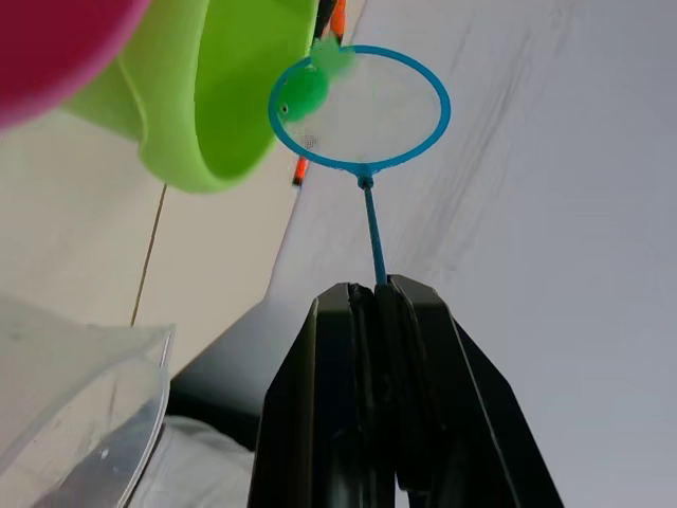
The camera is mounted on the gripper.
Tell me the distance from the viewpoint to the spot at pixel (292, 90).
18.0 cm
Could you figure out which of the spot at pixel (146, 82) and the spot at pixel (438, 370) is farther away?
the spot at pixel (146, 82)
How far apart, point to point, are the spot at pixel (53, 240) and the spot at pixel (442, 339)?
23.9 cm
Can you tell how far the spot at pixel (53, 240) is from the camera?
22.9 cm
What distance is the spot at pixel (311, 265) from the camera at?
74.0 cm
Work out how far the spot at pixel (409, 397) is from the camera's viewpoint.
6.3 cm
